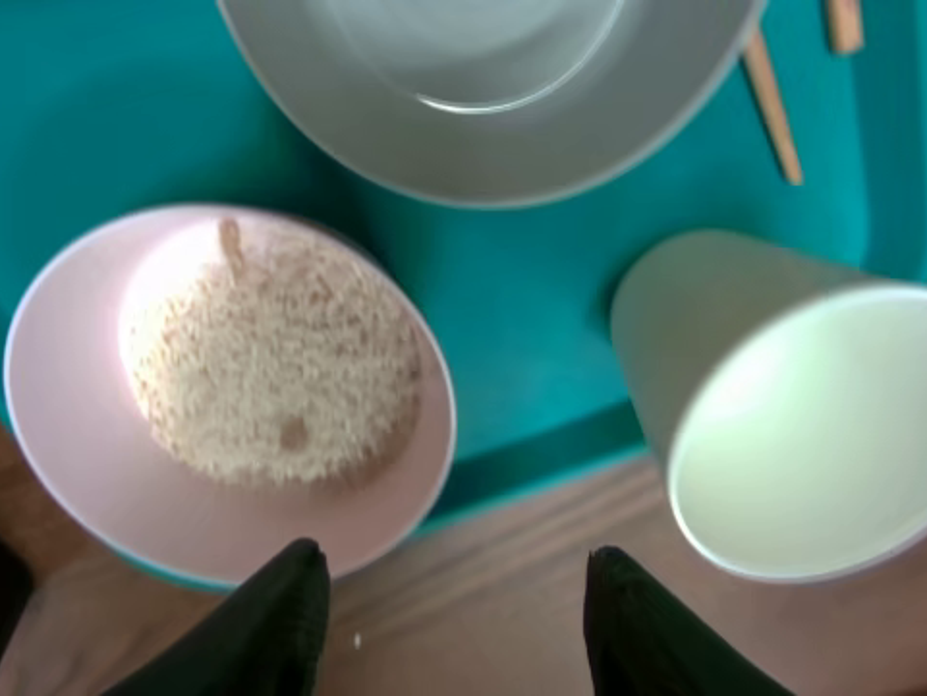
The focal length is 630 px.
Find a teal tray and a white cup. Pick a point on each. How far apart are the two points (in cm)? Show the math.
Teal tray: pixel (53, 115), depth ≈ 17.8 cm
White cup: pixel (819, 376), depth ≈ 15.6 cm
Offset in the image plane ≈ 21.9 cm
Depth offset = 17.8 - 15.6 = 2.2 cm
Total distance = √(offset in the image plane² + depth offset²) = √(21.9² + 2.2²) = 22.0 cm
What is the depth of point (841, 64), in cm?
18.2
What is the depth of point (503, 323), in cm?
21.2
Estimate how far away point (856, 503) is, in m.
0.159
